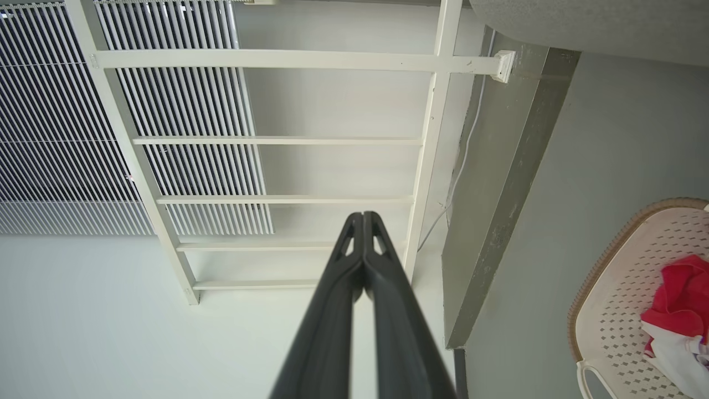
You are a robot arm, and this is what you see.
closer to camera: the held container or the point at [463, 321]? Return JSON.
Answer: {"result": null}
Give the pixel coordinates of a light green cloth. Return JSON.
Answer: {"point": null}
Quick check: how far is the point at [220, 235] from the point at [557, 204]? (Unit: cm) Return JSON.
Answer: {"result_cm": 108.9}
Given the point at [292, 14] and the point at [119, 154], return the one closer to the camera. Return JSON.
Answer: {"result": "point at [292, 14]"}
Point to the basket, then give the depth in cm. Return JSON.
Answer: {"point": [620, 288], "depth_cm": 35.8}
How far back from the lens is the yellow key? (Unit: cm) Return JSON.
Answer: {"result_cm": null}
